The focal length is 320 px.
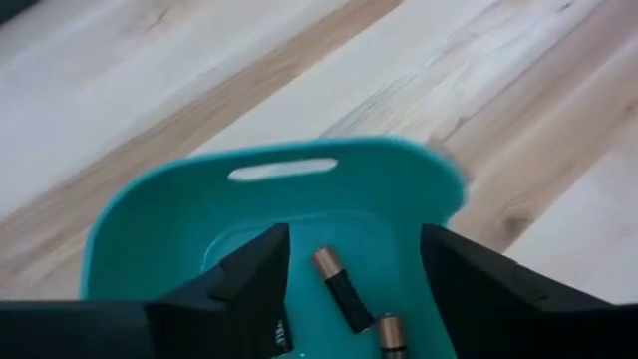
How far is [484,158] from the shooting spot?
21.4 centimetres

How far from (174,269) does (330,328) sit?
8.5cm

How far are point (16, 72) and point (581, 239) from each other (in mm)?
385

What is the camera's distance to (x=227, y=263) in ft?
0.245

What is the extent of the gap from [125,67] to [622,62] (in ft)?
1.168

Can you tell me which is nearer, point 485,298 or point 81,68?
point 485,298

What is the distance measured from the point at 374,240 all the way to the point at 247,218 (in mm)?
71

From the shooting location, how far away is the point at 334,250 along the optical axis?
0.595ft

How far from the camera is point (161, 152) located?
205 millimetres

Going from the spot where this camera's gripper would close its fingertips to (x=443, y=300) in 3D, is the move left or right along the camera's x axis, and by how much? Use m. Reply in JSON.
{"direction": "right", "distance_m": 0.022}

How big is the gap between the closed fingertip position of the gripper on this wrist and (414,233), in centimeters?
6.7

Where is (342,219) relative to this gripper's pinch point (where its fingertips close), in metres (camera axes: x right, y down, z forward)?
(0.001, 0.002, 0.074)

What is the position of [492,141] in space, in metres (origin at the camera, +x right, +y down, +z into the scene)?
(0.115, -0.028, 0.217)

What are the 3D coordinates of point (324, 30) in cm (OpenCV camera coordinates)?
(0.2, -11.0, 23.2)

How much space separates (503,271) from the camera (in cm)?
6.9

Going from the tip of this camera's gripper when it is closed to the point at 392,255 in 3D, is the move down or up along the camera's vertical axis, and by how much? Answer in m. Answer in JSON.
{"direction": "down", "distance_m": 0.022}

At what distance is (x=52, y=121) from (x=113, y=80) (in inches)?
1.79

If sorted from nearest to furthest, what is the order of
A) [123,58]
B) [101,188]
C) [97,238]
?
[97,238]
[101,188]
[123,58]

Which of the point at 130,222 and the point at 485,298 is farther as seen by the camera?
the point at 130,222

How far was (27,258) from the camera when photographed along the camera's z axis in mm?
186

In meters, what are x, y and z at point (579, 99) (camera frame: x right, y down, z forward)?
(0.183, -0.059, 0.227)

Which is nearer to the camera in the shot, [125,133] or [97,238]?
[97,238]

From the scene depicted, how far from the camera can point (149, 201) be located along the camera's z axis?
12.9cm

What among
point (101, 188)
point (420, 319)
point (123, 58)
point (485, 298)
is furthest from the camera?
point (123, 58)

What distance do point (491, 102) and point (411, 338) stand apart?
165 mm

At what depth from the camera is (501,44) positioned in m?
0.235

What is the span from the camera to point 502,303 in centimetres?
6.0
